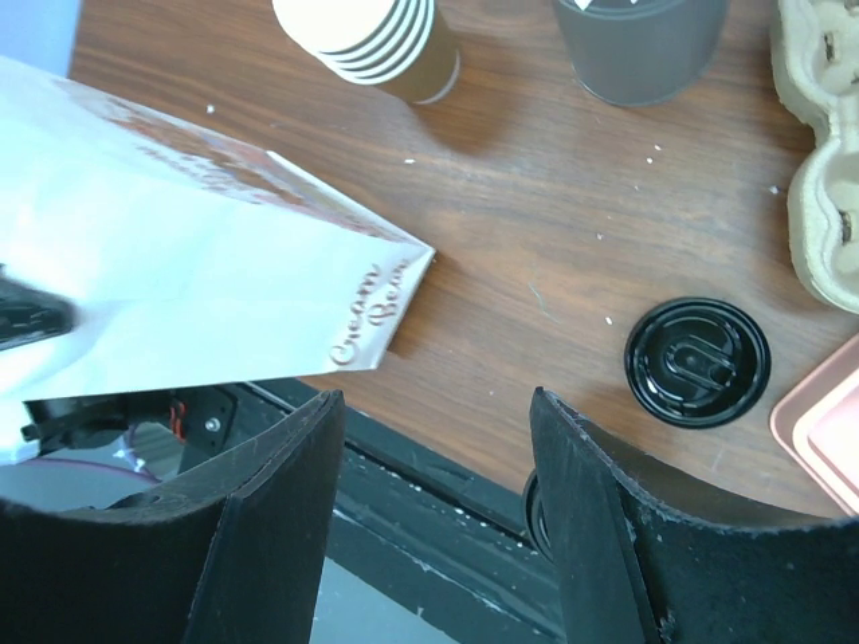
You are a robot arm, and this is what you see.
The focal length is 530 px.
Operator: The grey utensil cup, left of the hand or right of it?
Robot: Easy: right.
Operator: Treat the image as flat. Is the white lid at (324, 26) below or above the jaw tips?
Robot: In the image, the white lid at (324, 26) is above the jaw tips.
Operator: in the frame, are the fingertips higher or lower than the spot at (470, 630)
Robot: The fingertips are higher in the frame.
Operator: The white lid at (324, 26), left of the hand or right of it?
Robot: Easy: left.
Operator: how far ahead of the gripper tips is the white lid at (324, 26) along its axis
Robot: Around 0.260 m to go.
